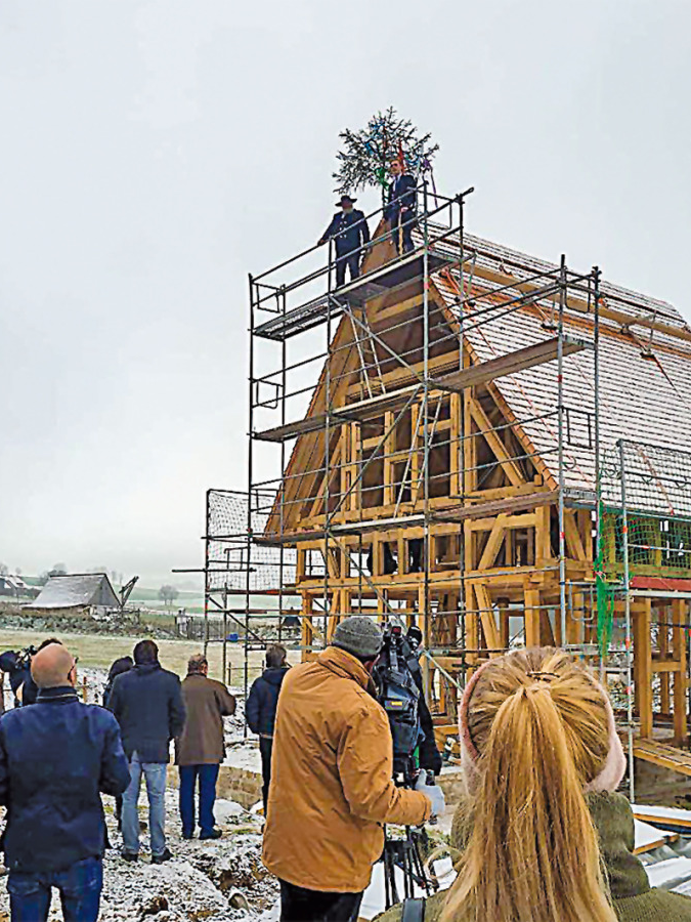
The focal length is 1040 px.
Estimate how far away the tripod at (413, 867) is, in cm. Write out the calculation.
Edge pixels: (387, 827), (387, 909)
Physical size ≈ 37.6 cm
Apparent size = 909 - 827 = 82 px
Depth = focal length * physical size / apparent size = 1040 * 37.6 / 82 = 476.9 cm
